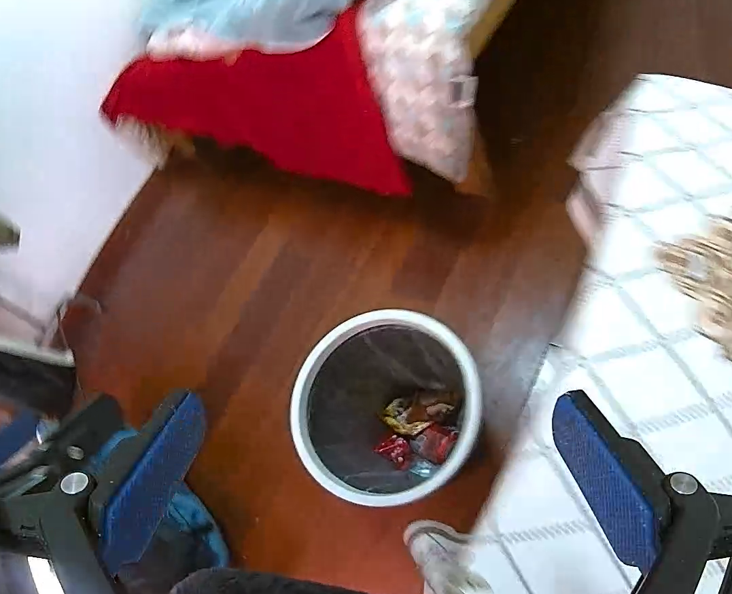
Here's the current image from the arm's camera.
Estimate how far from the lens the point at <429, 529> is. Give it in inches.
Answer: 15.7 in
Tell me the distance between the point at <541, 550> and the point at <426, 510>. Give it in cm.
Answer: 48.9 cm
